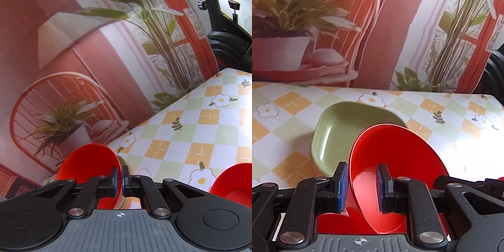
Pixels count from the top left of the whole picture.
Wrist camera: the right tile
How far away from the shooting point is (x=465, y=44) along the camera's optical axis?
71.4 centimetres

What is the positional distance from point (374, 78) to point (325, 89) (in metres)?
0.210

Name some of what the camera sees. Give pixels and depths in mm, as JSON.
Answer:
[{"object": "red bowl", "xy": [397, 167], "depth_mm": 228}]

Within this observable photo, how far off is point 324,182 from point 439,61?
70.1cm

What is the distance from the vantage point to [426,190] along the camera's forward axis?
9.5cm

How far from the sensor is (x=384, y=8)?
0.511 metres

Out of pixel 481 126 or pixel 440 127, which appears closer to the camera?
pixel 440 127

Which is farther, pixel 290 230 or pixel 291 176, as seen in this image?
pixel 291 176

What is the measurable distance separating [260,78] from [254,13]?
16.9 centimetres

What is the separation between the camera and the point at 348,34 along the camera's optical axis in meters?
0.534

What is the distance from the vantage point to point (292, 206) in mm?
77

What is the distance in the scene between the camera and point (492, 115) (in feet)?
2.075

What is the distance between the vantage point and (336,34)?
52.1 cm

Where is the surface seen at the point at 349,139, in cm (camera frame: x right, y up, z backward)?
(-4.6, -2.2, -38.1)

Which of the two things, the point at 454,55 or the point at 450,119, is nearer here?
the point at 450,119

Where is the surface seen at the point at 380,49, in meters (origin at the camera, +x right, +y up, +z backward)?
(0.009, 0.205, -0.612)

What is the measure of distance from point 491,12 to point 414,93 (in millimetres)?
413

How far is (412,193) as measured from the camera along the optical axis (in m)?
0.093
